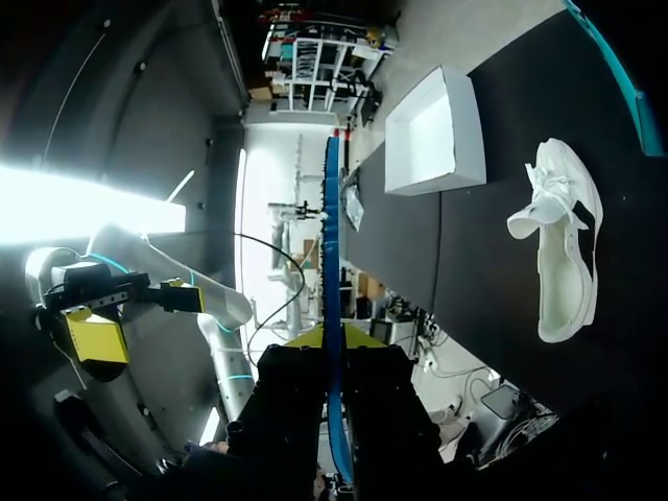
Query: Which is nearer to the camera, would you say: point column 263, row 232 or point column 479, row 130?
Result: point column 479, row 130
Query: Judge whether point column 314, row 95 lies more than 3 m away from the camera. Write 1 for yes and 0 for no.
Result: 1
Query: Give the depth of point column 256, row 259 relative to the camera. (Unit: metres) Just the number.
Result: 4.49
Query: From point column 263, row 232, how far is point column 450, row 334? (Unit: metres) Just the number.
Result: 4.37
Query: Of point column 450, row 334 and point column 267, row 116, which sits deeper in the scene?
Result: point column 267, row 116
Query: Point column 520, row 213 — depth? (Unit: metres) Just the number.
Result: 0.18
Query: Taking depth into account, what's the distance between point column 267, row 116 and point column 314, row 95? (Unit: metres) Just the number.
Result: 1.15
